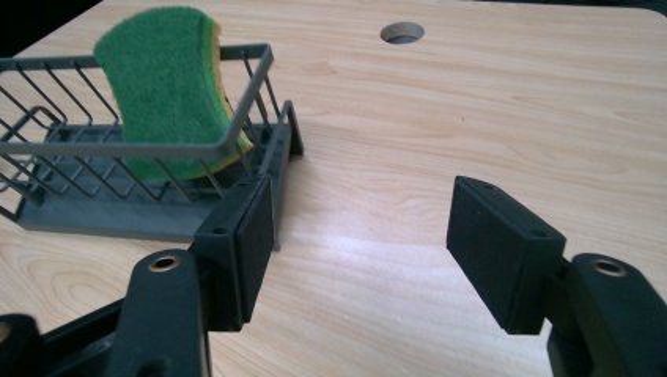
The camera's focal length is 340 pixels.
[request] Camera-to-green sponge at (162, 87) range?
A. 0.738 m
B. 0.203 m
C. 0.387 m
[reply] B
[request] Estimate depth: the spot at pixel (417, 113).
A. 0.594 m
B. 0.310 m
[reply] B
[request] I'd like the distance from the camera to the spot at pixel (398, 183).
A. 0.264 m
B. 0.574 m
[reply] A
